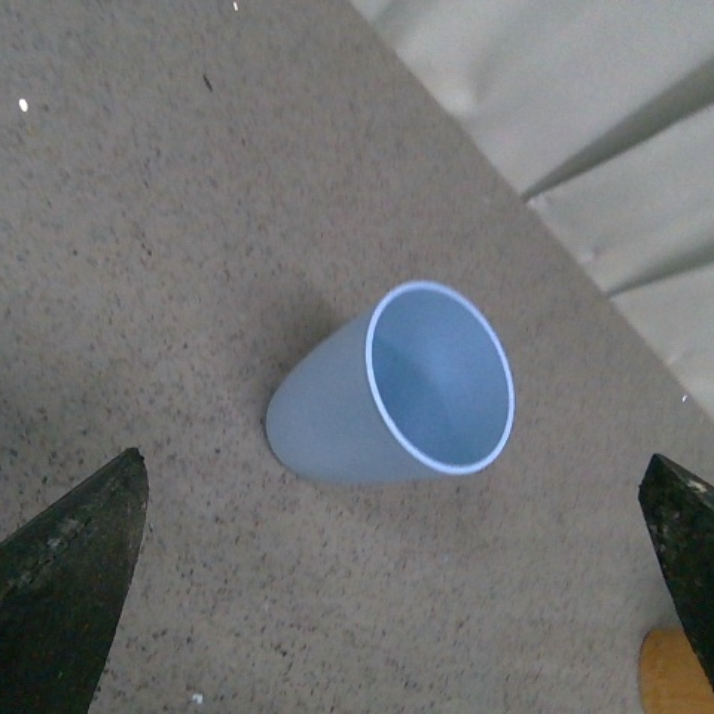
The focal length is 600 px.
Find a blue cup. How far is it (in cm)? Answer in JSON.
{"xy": [403, 394], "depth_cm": 29.5}
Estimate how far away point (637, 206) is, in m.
0.476
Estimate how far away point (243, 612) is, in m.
0.266
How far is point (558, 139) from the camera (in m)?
0.468
